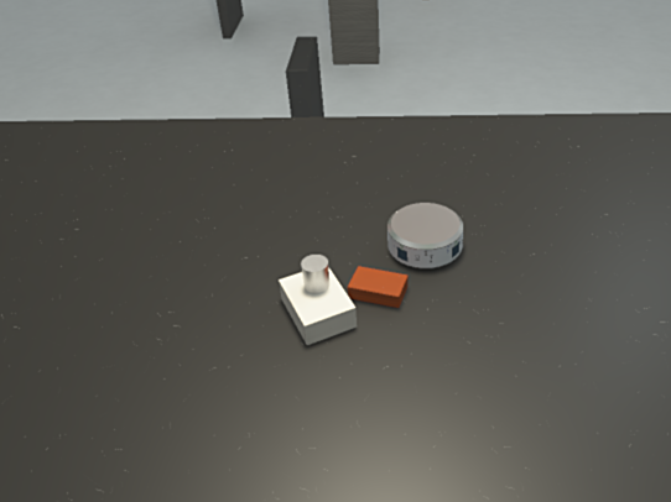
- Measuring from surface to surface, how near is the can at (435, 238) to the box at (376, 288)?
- 2.8 centimetres
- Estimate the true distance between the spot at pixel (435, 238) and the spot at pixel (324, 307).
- 14.8 centimetres
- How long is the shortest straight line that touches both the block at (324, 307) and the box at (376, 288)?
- 0.9 centimetres
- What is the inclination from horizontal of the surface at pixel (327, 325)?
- 89°
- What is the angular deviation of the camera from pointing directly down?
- 51°
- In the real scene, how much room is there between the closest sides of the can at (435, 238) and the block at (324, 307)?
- 7.9 centimetres
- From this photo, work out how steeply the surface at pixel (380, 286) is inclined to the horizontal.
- 2°
